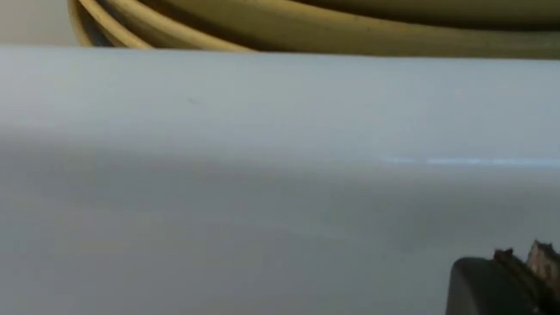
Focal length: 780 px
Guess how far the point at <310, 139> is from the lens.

Estimated at 4.6 inches.

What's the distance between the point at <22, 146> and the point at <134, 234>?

roughly 1.7 inches

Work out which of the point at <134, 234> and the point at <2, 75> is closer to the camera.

Pretty sure it's the point at <2, 75>.

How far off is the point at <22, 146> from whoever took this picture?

Its depth is about 4.7 inches.

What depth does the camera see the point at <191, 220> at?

Depth: 4.8 inches.

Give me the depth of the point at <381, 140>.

Depth: 4.6 inches.

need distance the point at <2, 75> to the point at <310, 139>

2.1 inches

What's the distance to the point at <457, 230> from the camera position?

Maybe 4.7 inches.

